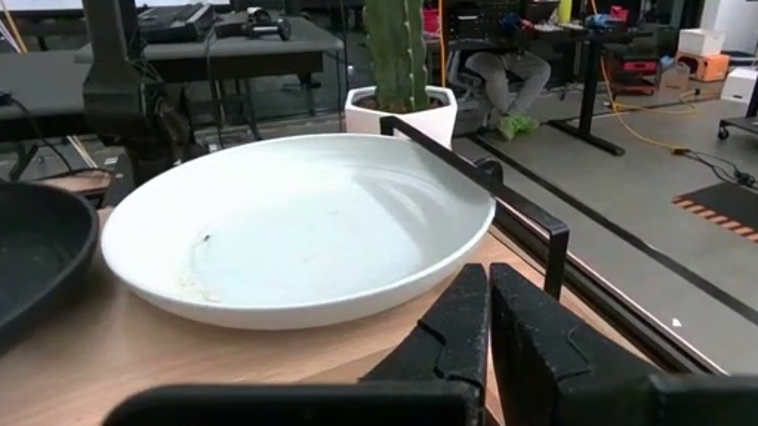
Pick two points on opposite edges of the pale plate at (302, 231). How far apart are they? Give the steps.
Physical size ~ 17.7 cm
Edge pixels: (102, 255), (495, 209)
Apparent size = sqrt((495 - 102)**2 + (255 - 209)**2) = 396 px
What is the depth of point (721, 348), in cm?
153.3
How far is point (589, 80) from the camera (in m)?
3.164
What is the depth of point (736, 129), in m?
3.483
